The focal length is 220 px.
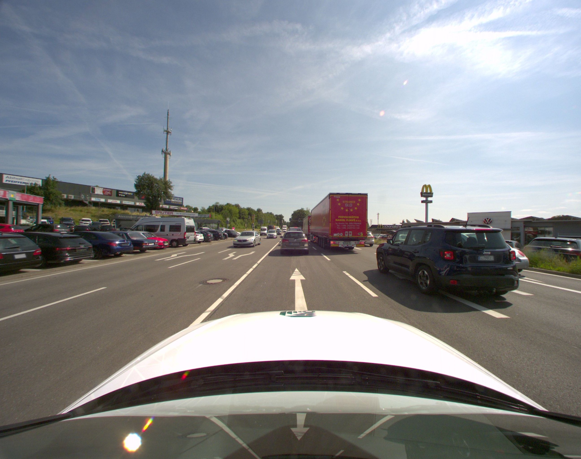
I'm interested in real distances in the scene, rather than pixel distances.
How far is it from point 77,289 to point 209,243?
61.6ft

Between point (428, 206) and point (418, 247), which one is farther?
point (428, 206)

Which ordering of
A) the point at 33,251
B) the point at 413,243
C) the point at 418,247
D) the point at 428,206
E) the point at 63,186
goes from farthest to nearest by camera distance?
the point at 63,186, the point at 428,206, the point at 33,251, the point at 413,243, the point at 418,247

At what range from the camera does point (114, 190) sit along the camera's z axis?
70.1m

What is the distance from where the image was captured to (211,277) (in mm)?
6993

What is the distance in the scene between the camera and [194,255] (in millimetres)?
13342

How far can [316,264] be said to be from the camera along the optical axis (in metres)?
9.37

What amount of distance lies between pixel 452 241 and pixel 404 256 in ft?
5.04

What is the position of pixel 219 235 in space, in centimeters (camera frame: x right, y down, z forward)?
(-1032, 100, 3002)

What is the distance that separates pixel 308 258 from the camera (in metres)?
11.2

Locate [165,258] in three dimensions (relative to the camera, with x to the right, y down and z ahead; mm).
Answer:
(-7131, 1653, 12059)

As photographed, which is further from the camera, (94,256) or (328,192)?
(328,192)

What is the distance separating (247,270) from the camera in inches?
314

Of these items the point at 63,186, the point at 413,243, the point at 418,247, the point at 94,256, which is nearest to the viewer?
the point at 418,247

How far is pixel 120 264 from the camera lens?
1009cm

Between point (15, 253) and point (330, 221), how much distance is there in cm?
1409

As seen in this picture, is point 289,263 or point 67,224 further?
point 67,224

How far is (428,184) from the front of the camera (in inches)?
2090

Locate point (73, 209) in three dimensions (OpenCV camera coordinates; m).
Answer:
(-56.69, -4.80, 55.84)

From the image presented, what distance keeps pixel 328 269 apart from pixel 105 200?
85925 mm

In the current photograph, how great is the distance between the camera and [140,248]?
14.4 meters

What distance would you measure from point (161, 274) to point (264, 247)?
1150 centimetres

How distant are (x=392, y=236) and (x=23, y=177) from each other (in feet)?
286
